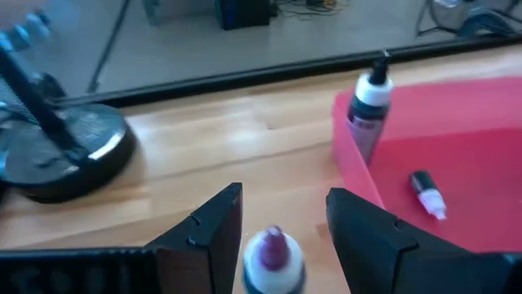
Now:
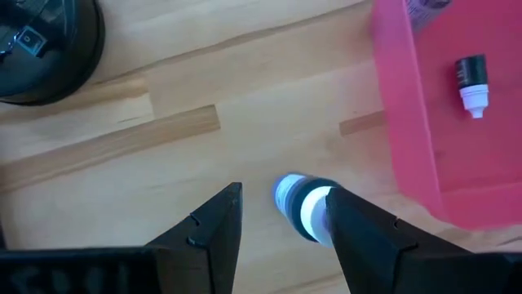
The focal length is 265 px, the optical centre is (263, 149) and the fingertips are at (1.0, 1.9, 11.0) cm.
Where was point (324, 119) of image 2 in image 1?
[302, 221]
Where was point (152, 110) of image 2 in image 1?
[151, 210]
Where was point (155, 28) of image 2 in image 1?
[171, 155]
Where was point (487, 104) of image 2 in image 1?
[444, 207]
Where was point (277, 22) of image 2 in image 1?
[263, 152]
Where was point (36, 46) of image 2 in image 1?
[79, 156]
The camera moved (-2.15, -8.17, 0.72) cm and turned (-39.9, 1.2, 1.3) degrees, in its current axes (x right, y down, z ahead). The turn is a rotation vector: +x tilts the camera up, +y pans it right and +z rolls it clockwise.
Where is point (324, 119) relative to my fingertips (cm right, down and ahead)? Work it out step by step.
Match in image 1: (302, 221)
Lens distortion: small
With the camera's turn undone = (302, 221) rotated by (39.9, -1.2, -1.3) degrees = (298, 26)
Disparity in y = 26 - 119 = -93 px
Pixels from centre = 26 - 149 = -123 px
Depth = (focal length * move down - pixels from centre * move ahead) / disparity = (265 * (-8.17) - (-123) * 0.72) / (-93) = (-2165.05 - (-88.56)) / (-93) = -2076.49 / (-93) = 22.3 cm
Right of the camera = (x - centre x) * depth / focal length = (324 - 263) * 22.3 / 265 = 5.1 cm
Down from the camera = (y - centre y) * depth / focal length = (119 - 149) * 22.3 / 265 = -2.5 cm
From the fingertips = (right, down, depth) - fingertips = (5.1, -2.5, 22.3) - (1.0, 1.9, 11.0) = (4.1, -4.4, 11.3) cm
Is that point where the fingertips would close? no
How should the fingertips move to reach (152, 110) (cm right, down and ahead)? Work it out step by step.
Match in image 1: (151, 210)
Lens distortion: small
With the camera's turn undone = (151, 210) rotated by (39.9, -1.2, -1.3) degrees = (133, 17)
Disparity in y = 17 - 110 = -93 px
Pixels from centre = 17 - 149 = -132 px
Depth = (focal length * move down - pixels from centre * move ahead) / disparity = (265 * (-8.17) - (-132) * 0.72) / (-93) = (-2165.05 - (-95.04)) / (-93) = -2070.01 / (-93) = 22.3 cm
Right of the camera = (x - centre x) * depth / focal length = (152 - 263) * 22.3 / 265 = -9.3 cm
Down from the camera = (y - centre y) * depth / focal length = (110 - 149) * 22.3 / 265 = -3.3 cm
From the fingertips = (right, down, depth) - fingertips = (-9.3, -3.3, 22.3) - (1.0, 1.9, 11.0) = (-10.3, -5.2, 11.3) cm
Is that point where the fingertips would close? no
